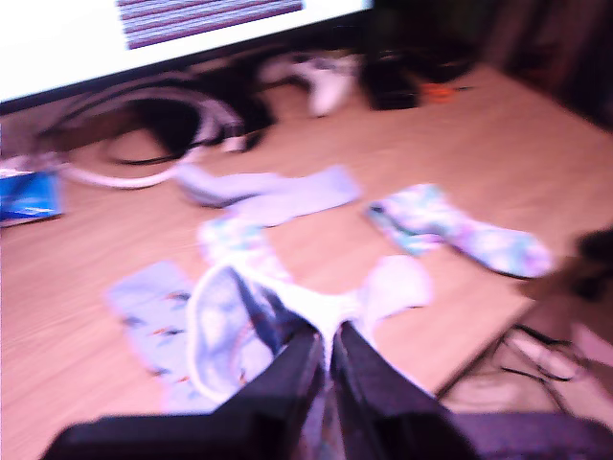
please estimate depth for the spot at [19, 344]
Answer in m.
about 0.42 meters
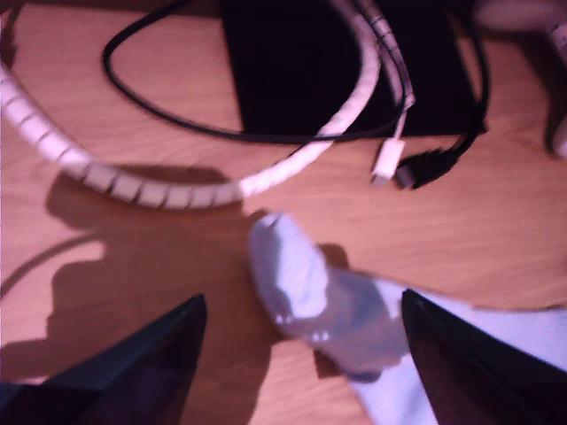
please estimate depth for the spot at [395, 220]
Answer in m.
about 0.25 meters
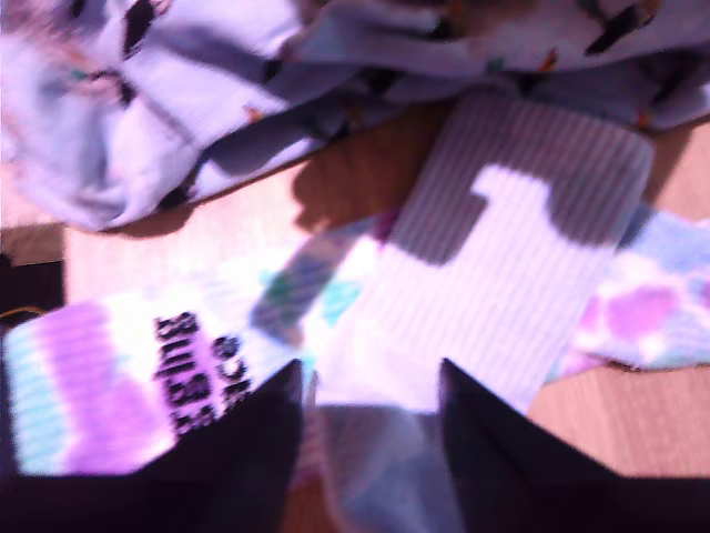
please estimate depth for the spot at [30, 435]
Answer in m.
about 0.15 meters
